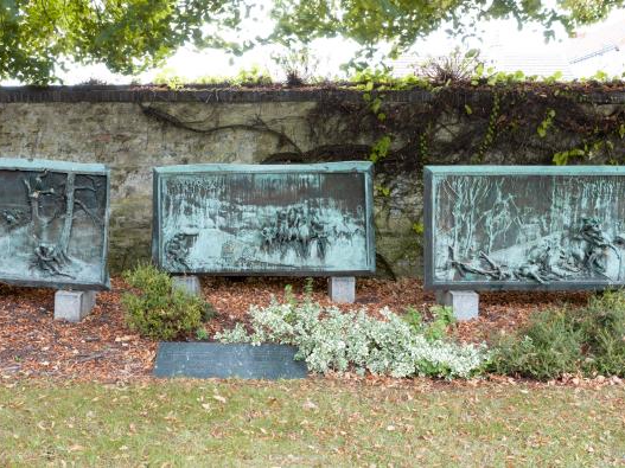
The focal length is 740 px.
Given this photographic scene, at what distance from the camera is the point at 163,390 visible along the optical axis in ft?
18.8

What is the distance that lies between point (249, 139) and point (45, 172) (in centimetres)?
341

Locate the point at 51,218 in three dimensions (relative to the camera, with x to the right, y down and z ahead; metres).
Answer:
(-2.74, -0.16, 7.64)

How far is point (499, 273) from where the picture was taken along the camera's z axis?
832 cm

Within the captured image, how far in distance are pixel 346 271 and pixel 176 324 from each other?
2.57 m

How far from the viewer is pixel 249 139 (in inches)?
407

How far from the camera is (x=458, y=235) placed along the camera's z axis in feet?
27.1

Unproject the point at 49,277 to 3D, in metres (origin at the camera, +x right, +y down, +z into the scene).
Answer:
(-2.77, 0.46, 7.67)

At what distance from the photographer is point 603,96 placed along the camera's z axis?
10344 mm

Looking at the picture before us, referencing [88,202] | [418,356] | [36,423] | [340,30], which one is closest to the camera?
[36,423]

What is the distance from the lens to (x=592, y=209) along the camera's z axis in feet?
27.7

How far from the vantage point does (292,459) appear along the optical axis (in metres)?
4.58

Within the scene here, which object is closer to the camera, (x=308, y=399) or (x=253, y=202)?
(x=308, y=399)

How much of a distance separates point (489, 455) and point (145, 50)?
744cm

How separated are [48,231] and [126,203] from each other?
2.64m

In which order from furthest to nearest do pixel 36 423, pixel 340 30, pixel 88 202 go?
pixel 340 30 → pixel 88 202 → pixel 36 423

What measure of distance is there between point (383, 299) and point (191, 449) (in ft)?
15.9

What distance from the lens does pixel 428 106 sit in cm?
1030

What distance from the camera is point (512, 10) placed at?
907 centimetres

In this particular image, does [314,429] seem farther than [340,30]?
No

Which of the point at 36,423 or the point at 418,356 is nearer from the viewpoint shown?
the point at 36,423

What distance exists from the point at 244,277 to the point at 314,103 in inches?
102

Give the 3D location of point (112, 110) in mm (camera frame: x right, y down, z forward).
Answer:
(-2796, -1723, 10221)
